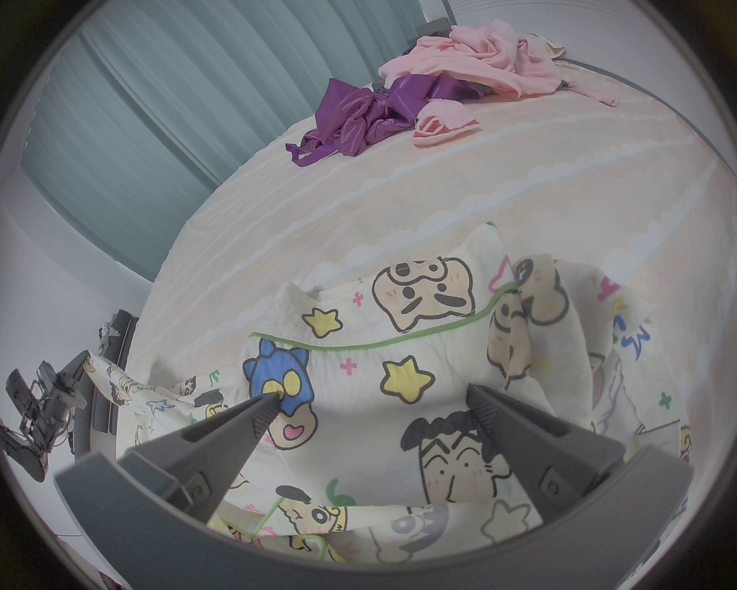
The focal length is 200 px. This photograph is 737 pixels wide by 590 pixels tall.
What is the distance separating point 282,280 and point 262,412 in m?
0.106

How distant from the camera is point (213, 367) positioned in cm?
14.6

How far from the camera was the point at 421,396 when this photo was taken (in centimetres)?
7.2

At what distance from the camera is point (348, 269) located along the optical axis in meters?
0.130

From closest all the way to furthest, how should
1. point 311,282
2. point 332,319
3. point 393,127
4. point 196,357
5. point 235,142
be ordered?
point 332,319 < point 311,282 < point 196,357 < point 393,127 < point 235,142

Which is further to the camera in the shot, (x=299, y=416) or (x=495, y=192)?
(x=495, y=192)

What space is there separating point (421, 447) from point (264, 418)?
0.225 ft

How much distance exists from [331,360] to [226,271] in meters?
0.214

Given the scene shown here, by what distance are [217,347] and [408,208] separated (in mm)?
202

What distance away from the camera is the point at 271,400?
3.21 inches

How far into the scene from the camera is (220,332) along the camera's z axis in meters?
0.162

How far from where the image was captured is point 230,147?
939 millimetres

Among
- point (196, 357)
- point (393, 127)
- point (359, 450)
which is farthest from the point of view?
point (393, 127)

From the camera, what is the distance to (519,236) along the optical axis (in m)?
0.092

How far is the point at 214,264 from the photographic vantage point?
0.259 metres

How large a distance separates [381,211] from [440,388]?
0.126m

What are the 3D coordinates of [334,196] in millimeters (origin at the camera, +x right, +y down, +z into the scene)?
(-34, -99, 185)

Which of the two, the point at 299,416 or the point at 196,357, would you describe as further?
the point at 196,357

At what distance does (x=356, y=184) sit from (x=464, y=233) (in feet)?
0.408

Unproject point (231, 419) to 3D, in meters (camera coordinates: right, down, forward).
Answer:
(-0.051, 0.046, 0.057)

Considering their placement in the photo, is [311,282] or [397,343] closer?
[397,343]

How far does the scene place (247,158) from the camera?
1034mm

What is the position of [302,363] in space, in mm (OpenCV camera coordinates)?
(-33, 34, 94)
